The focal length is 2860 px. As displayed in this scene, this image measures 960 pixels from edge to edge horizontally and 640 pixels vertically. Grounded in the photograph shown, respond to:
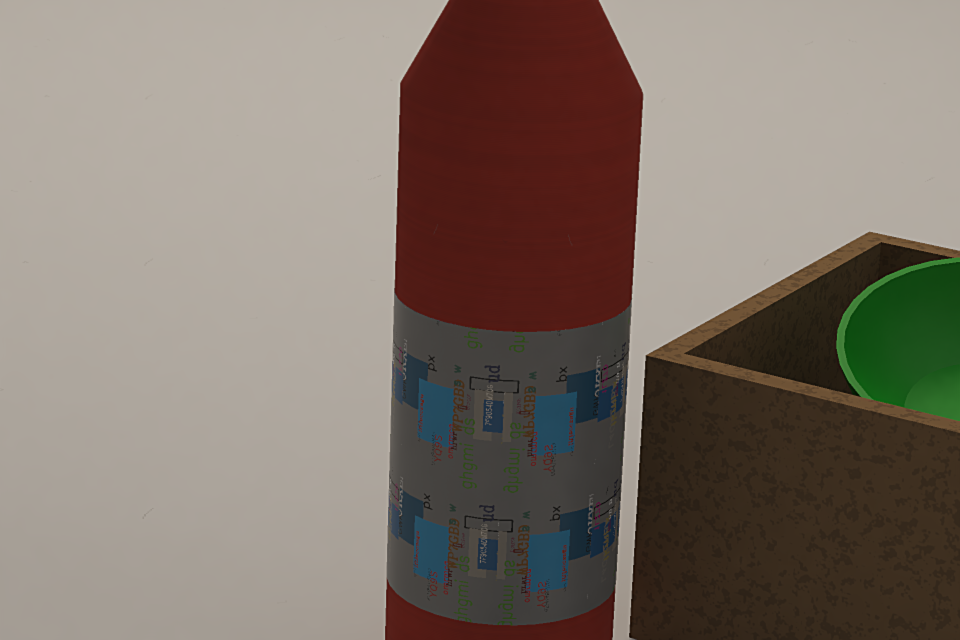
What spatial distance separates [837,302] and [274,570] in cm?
26.5

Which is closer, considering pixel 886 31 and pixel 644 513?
pixel 644 513

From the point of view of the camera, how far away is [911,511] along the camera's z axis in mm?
1054

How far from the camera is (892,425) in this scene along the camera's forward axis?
41.28 inches

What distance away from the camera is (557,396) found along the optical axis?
1.027 metres

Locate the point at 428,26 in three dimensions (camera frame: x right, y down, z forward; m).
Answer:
(-0.038, -0.215, 2.093)

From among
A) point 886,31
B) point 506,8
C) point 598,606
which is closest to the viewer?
point 506,8

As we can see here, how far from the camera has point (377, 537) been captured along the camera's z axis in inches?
48.14

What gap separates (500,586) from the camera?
1048 mm

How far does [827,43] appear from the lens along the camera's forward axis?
6.849 feet

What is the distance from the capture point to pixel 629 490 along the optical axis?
128.2 cm

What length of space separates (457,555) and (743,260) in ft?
1.922

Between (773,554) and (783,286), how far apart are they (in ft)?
0.456

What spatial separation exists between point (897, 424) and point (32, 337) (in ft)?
1.795

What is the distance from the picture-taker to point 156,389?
1.379 m

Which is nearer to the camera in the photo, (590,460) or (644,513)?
(590,460)

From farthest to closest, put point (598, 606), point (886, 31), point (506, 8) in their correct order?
point (886, 31) > point (598, 606) > point (506, 8)

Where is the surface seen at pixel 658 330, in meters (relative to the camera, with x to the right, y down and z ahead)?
(0.093, 0.005, 1.485)

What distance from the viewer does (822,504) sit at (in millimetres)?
1074

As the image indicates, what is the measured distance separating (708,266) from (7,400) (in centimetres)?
42.5

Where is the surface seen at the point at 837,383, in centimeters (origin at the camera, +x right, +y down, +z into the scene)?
(15.5, 2.7, 123.7)

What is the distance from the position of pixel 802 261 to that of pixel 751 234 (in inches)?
2.08

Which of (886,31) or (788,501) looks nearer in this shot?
(788,501)
